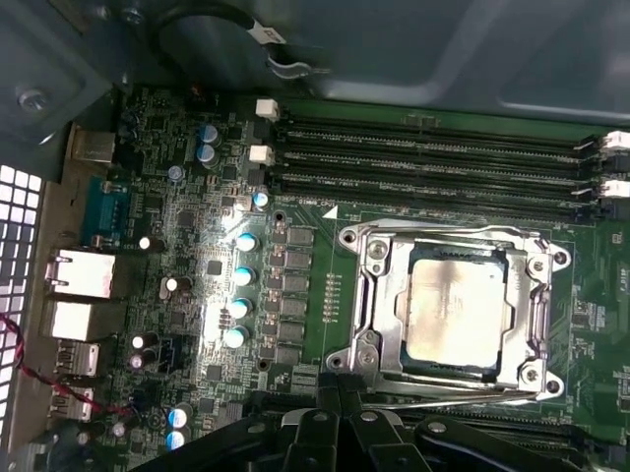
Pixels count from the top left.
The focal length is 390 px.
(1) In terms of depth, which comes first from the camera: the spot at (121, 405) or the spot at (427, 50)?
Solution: the spot at (427, 50)
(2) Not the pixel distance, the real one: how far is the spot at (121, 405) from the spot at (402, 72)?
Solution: ~18.9 cm
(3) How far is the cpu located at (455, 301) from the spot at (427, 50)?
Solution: ~10.1 cm
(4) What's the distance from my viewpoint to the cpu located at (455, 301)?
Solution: ~16.6 cm
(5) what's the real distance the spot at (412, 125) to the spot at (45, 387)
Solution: ~19.2 cm
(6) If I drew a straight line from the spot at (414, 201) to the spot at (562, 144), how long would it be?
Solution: ~7.3 cm
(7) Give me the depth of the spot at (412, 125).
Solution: ~18.0 cm
